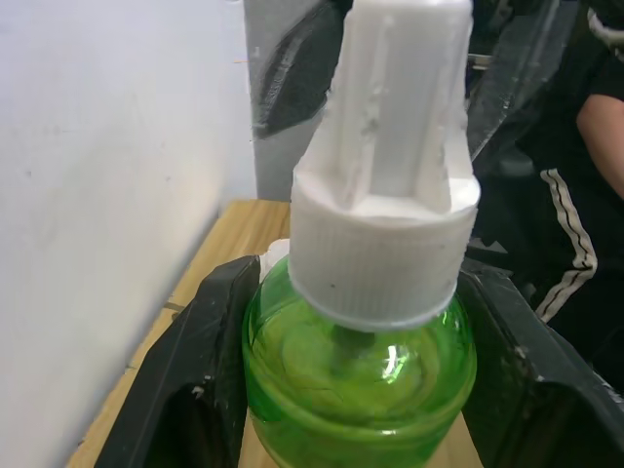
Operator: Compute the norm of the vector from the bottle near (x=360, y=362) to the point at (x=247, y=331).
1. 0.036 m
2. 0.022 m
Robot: 2. 0.022 m
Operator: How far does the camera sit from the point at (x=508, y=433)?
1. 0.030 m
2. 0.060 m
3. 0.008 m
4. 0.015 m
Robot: 2. 0.060 m
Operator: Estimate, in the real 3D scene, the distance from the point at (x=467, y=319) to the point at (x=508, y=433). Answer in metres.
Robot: 0.020 m
